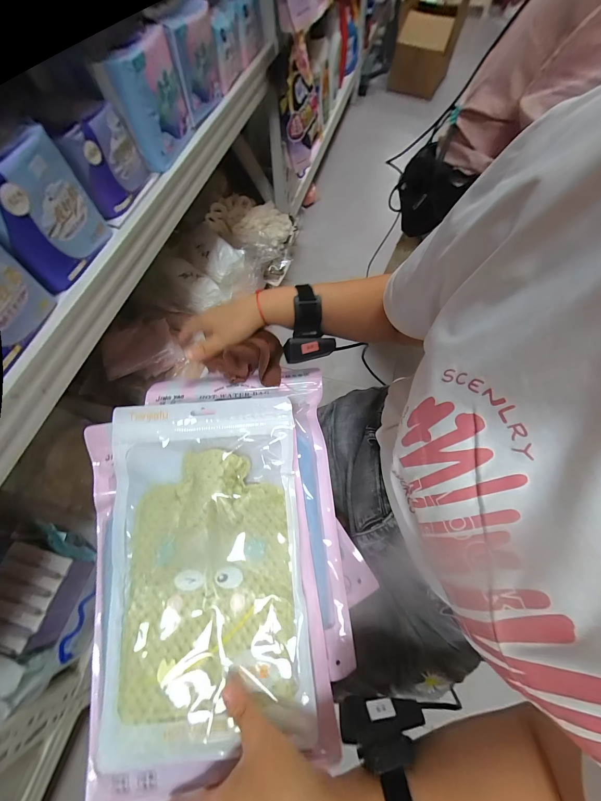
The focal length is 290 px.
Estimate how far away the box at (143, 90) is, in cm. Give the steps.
Opposite edges: (116, 50), (180, 153)
Real size ~ 17.5 cm
Size in the image = sqrt((180 - 116)**2 + (153 - 50)**2) = 121 px
Distance = focal length * real size / size in the image = 290 * 17.5 / 121 = 41.9 cm
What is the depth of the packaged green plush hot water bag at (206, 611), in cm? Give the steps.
Opposite edges: (182, 403), (208, 765)
Real size ~ 39.2 cm
Size in the image = sqrt((208 - 182)**2 + (765 - 403)**2) = 363 px
Distance = focal length * real size / size in the image = 290 * 39.2 / 363 = 31.3 cm
